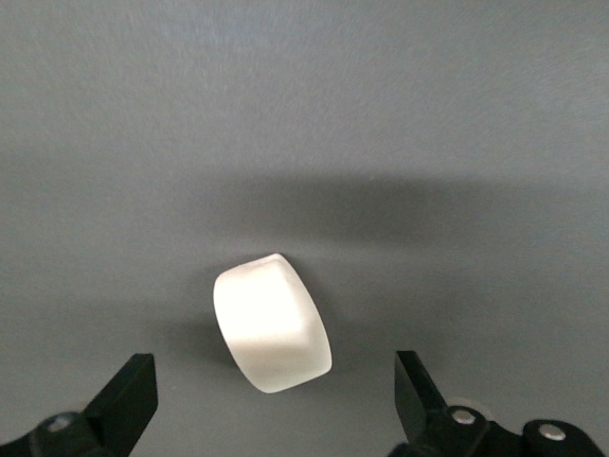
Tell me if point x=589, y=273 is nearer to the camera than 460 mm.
yes
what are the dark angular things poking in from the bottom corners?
the gripper's fingers
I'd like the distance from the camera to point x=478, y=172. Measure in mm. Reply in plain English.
I'd estimate 185 mm.
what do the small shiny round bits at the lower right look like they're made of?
metal
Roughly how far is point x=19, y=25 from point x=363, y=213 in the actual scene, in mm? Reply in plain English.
Somewhere around 167 mm.
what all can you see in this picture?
there's a white barrel-shaped object on a plain grey surface, with two gripper fingers at the bottom.
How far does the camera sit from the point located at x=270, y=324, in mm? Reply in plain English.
Looks like 170 mm.
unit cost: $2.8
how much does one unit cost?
one unit costs $2.8.
